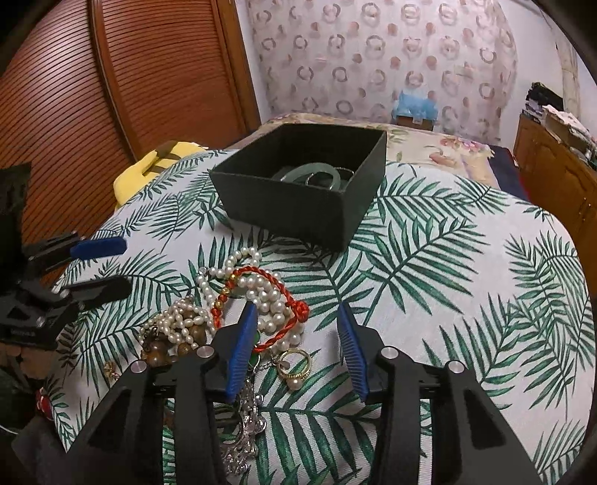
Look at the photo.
Input: Is the point at x=417, y=186 farther from the camera than the point at x=437, y=277, or is it the other way around?
Output: the point at x=417, y=186
Input: Give me the range from the camera to the point at x=237, y=196. A rough figure will do. Spell it out.
Output: nineteen centimetres
Input: How far does the camera sit from the point at x=188, y=284? A rough figure will do. Spell it out.
Output: eighteen centimetres
Input: what depth is the point at x=446, y=144 at
A rough figure will do. Spell it out.
Output: ninety-one centimetres
